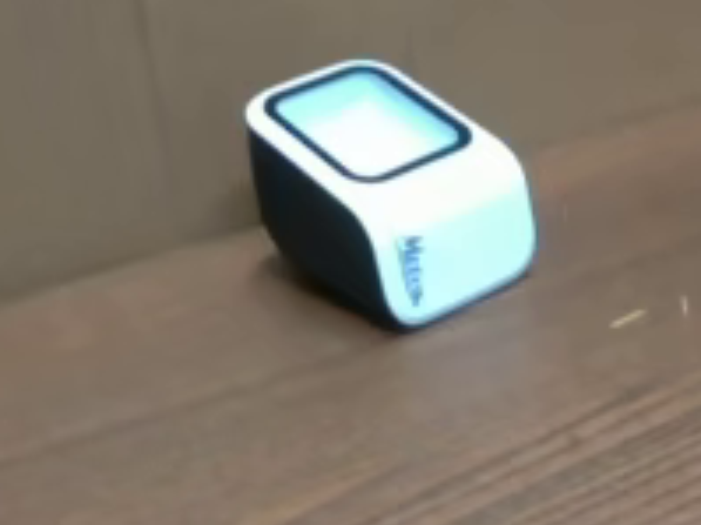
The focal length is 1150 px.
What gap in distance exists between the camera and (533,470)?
16.45 inches

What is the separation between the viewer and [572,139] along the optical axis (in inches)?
28.08

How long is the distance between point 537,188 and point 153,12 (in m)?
0.228

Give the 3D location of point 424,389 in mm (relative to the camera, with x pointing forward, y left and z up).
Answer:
(474, -29, -52)

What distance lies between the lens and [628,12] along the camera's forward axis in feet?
2.329

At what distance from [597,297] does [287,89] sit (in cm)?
17.2

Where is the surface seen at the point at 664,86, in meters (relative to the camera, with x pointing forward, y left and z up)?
(0.739, -0.185, 0.104)

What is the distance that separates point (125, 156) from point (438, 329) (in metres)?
0.205

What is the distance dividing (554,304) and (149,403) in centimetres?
18.5

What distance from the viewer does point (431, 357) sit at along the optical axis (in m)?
0.498

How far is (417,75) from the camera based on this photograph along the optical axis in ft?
2.196

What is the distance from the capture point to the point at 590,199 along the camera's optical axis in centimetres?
62.8

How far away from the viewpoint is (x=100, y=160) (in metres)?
0.610

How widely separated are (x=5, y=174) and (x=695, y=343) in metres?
0.346

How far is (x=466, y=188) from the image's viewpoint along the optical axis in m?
0.518

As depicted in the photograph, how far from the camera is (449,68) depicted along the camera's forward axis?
2.217 feet

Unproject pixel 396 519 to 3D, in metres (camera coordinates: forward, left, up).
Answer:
(0.400, -0.015, -0.090)

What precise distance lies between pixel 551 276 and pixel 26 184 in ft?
0.892
